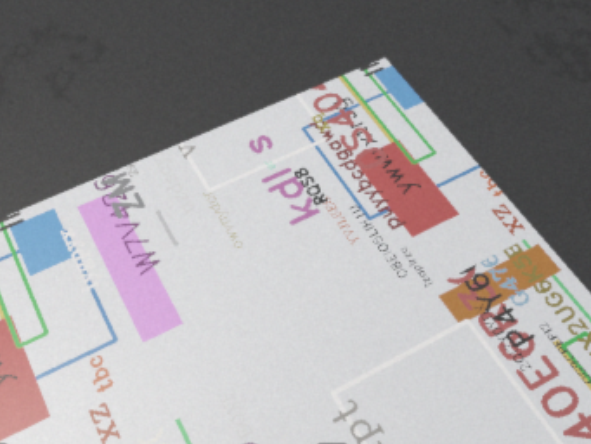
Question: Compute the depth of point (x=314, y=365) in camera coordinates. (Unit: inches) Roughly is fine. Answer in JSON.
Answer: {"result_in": 7}

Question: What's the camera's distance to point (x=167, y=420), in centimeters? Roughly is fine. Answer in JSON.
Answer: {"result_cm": 16}

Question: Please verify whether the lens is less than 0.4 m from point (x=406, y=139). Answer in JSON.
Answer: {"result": true}

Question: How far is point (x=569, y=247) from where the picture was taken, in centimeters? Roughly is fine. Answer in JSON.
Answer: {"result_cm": 21}

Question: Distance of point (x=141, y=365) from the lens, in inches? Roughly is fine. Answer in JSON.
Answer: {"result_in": 7}

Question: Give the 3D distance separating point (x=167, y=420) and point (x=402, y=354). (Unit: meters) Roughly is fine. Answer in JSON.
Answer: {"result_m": 0.08}

